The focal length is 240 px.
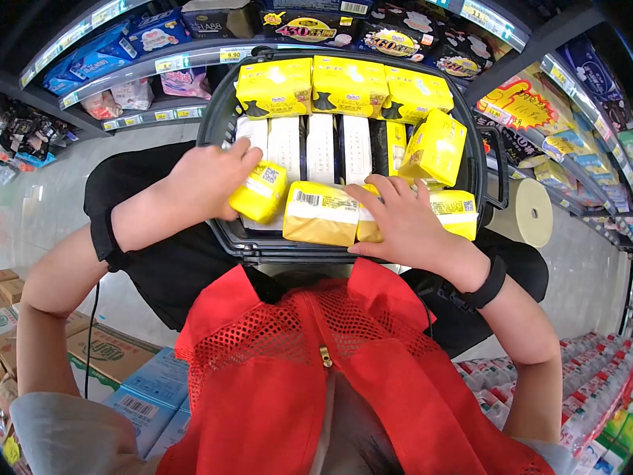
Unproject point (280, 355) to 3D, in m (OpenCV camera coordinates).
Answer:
(-0.033, 0.108, 0.204)

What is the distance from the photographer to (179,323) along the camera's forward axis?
0.332m

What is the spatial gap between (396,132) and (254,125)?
27.3 centimetres

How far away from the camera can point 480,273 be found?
21.2 cm

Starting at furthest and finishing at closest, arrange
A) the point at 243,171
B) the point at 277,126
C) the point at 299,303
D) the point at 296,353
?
the point at 277,126
the point at 299,303
the point at 243,171
the point at 296,353

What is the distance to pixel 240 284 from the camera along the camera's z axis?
29.5 centimetres

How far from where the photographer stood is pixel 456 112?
371mm

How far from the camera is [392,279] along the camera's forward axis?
1.105ft

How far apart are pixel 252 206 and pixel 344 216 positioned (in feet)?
0.361

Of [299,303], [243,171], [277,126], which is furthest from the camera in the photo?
[277,126]

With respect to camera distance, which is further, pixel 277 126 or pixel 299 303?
pixel 277 126

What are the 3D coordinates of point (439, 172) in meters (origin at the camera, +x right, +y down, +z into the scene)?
(0.188, -0.103, 0.333)

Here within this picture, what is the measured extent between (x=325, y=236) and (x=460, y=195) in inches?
8.11

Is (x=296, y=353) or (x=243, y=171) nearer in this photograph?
(x=296, y=353)

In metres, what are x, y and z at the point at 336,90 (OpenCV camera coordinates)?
(0.031, -0.232, 0.334)

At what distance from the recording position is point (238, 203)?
27.2 centimetres

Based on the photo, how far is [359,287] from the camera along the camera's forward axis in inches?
12.76

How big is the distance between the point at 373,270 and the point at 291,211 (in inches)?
5.49

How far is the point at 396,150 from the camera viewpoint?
16.50 inches

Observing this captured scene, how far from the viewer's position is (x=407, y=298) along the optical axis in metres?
0.335

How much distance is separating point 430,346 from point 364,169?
30.4 centimetres

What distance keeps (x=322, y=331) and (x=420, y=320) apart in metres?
0.164
